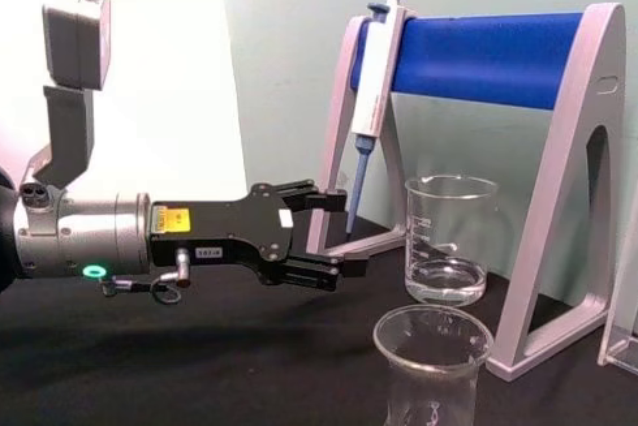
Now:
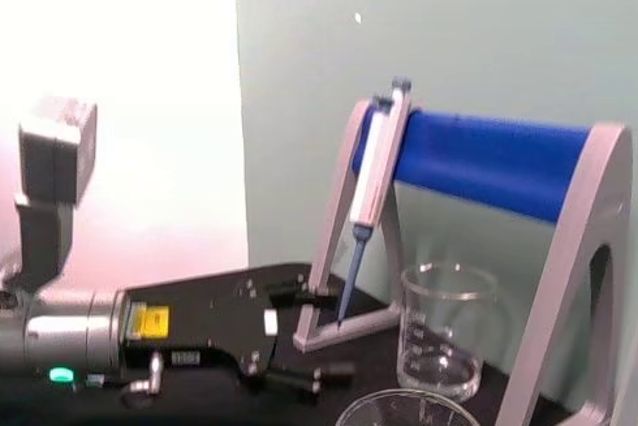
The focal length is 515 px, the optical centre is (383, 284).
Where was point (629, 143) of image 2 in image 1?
[622, 21]
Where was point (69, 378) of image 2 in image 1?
[102, 273]
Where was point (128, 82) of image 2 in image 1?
[113, 26]
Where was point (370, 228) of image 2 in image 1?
[372, 139]
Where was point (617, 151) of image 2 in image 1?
[611, 28]
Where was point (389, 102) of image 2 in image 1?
[385, 9]
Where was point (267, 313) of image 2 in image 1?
[282, 211]
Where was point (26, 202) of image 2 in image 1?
[54, 85]
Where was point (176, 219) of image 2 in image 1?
[173, 167]
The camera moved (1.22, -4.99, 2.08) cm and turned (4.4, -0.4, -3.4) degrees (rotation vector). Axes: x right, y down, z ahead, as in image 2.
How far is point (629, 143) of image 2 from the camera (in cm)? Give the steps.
Same point in image 1: (622, 21)
Lens distortion: small
Without the rotation = (622, 21) rotated by (-4.4, 0.4, 3.4) degrees = (632, 82)
Shift in y = 82 − 143 = -61 px
Pixels from centre = 82 − 284 = -202 px
Depth = (focal length × move down − pixels from centre × move ahead) ÷ shift = (515 × (-4.99) − (-202) × 2.08) ÷ (-61) = (-2569.85 − (-420.16)) ÷ (-61) = -2149.69 ÷ (-61) = 35.2 cm
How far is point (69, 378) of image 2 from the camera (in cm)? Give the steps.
Same point in image 1: (102, 273)
Lens distortion: small
Without the rotation = (102, 273) rotated by (-4.4, 0.4, 3.4) degrees = (107, 296)
Shift in y = 296 − 378 = -82 px
Pixels from centre = 296 − 284 = 12 px
Depth = (focal length × move down − pixels from centre × move ahead) ÷ shift = (515 × (-4.99) − 12 × 2.08) ÷ (-82) = (-2569.85 − 24.96) ÷ (-82) = -2594.81 ÷ (-82) = 31.6 cm
